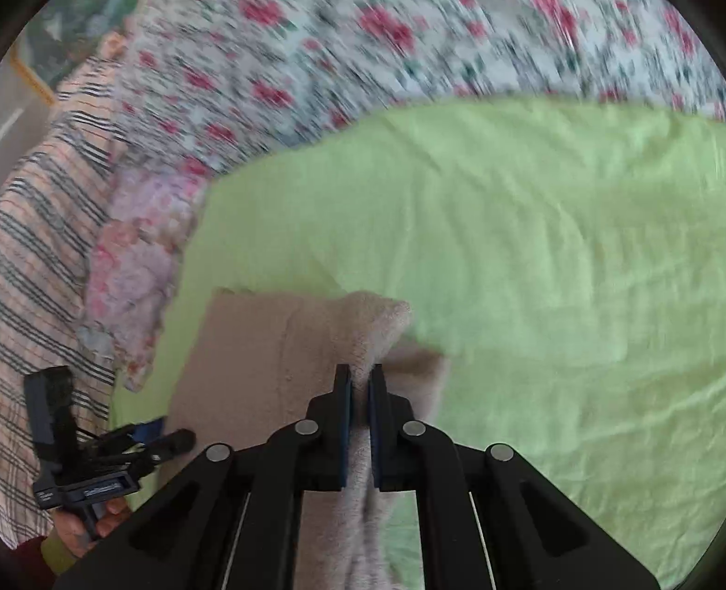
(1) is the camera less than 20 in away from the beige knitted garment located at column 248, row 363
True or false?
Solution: true
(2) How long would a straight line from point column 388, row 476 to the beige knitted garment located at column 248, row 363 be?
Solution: 5.7 in
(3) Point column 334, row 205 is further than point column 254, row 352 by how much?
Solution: 3.5 in
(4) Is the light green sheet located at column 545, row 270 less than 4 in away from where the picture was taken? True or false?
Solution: false
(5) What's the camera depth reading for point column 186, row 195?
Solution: 17.3 in
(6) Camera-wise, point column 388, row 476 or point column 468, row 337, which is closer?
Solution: point column 388, row 476
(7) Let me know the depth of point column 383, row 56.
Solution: 7.7 in
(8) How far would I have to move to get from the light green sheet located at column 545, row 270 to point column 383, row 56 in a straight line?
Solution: 9.0 in
